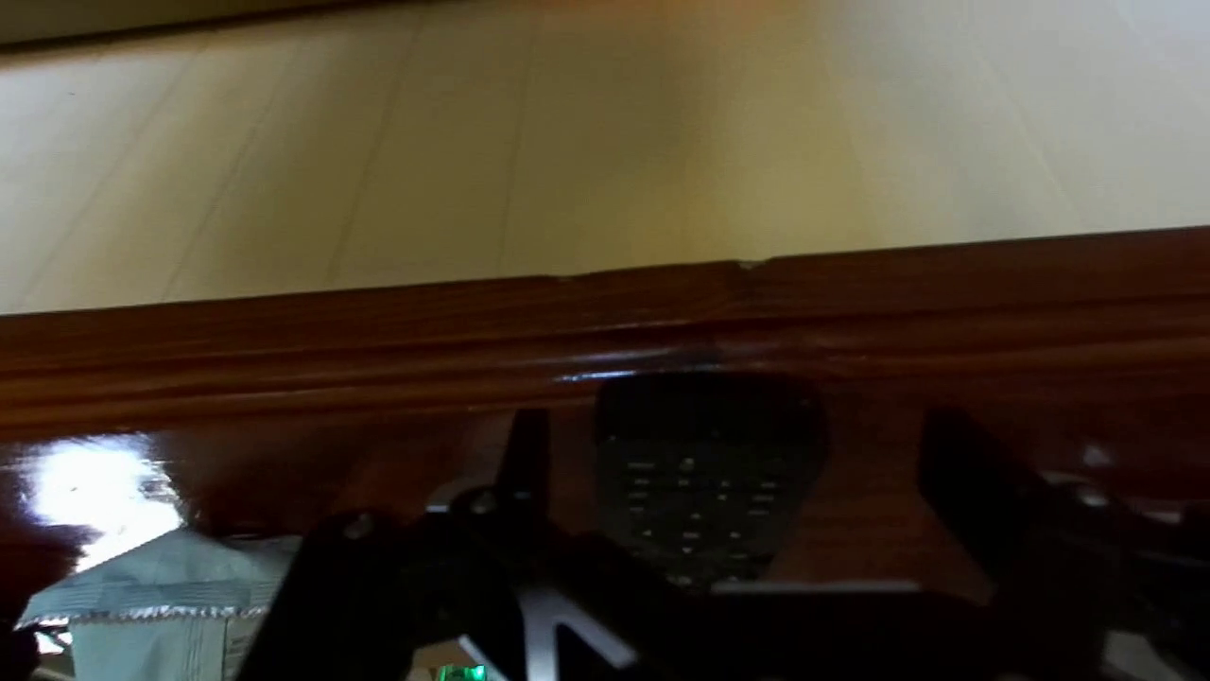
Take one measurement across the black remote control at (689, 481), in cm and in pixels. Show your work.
Physical size ≈ 5.8 cm
Edges: (595, 485), (817, 477)
Size in pixels = √((817 - 595)² + (485 - 477)²) = 222 px
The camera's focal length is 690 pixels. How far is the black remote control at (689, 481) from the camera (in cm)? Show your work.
Distance = focal length · physical size / size in pixels = 690 · 5.8 / 222 = 18.0 cm
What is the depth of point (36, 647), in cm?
36.8
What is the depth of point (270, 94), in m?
0.44
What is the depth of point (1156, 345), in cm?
16.8
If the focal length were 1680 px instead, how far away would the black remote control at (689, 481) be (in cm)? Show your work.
Distance = focal length · physical size / size in pixels = 1680 · 5.8 / 222 = 43.9 cm
